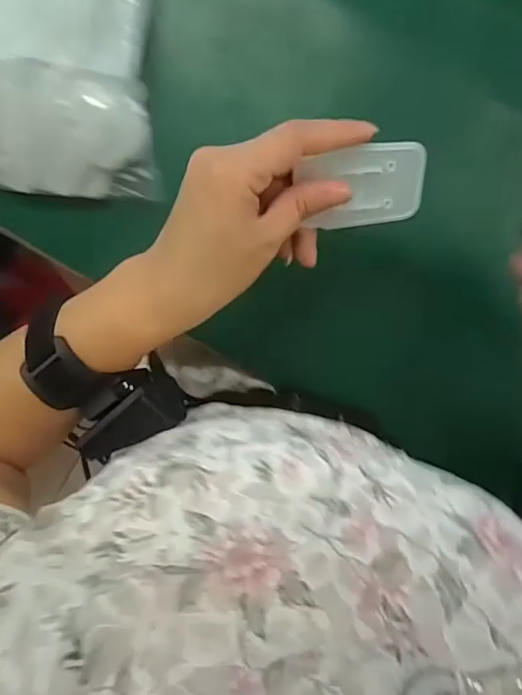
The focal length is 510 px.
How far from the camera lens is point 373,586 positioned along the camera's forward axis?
7.97 inches

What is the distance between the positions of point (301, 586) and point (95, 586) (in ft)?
0.235

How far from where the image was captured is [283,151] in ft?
0.793

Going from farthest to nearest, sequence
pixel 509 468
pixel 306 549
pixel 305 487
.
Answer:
pixel 509 468, pixel 305 487, pixel 306 549

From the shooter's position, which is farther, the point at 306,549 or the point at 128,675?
the point at 306,549

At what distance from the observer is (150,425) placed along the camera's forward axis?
285 millimetres

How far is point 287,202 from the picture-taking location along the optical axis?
259 mm

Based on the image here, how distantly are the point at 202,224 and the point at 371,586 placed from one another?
0.563 feet

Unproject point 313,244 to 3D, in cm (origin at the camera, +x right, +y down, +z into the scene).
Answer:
(3.0, -5.9, 29.4)

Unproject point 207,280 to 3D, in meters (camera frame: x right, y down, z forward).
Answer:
(-0.026, -0.033, 0.250)

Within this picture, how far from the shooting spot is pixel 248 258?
0.835ft

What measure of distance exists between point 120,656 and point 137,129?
306 mm

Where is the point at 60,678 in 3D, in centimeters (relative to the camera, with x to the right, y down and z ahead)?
(-5.8, 9.6, 14.9)

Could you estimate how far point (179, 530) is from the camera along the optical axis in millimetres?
201

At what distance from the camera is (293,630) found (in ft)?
0.596

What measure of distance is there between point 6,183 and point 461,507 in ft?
1.146

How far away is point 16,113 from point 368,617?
13.73 inches

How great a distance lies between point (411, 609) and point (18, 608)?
0.143 m

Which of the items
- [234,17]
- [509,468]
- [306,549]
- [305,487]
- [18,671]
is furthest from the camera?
[509,468]

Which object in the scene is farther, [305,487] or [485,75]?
[485,75]

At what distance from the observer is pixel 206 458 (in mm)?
218

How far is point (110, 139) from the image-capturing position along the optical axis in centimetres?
34.1

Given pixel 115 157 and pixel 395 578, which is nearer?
pixel 395 578
